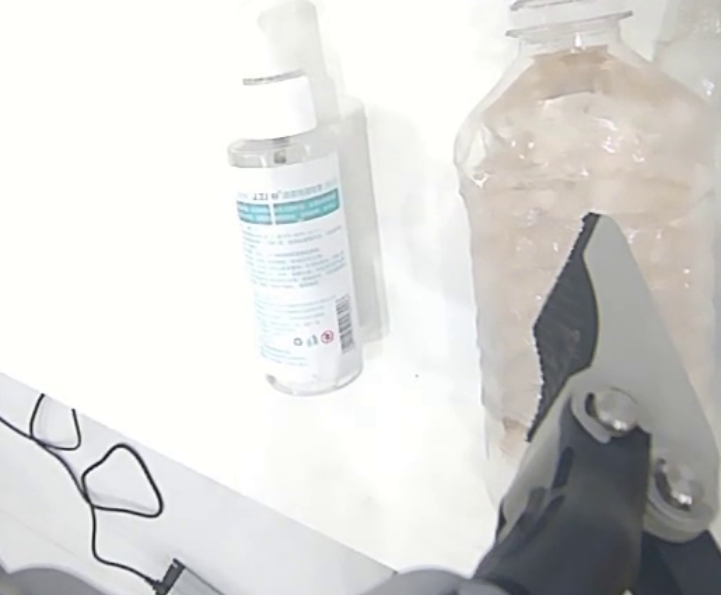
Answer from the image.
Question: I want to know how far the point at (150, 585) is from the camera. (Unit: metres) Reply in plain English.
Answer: The z-distance from the camera to the point at (150, 585) is 1.369 m.

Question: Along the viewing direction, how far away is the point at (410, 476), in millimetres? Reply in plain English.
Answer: The camera is separated from the point at (410, 476) by 302 mm.

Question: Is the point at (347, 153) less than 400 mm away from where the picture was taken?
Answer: Yes

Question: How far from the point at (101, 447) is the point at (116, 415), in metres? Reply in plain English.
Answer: Going straight from the point at (116, 415) to the point at (101, 447) covers 1.005 m.

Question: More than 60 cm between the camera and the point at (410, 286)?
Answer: No

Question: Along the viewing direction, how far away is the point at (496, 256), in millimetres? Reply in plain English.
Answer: The distance between the lens and the point at (496, 256) is 205 mm.

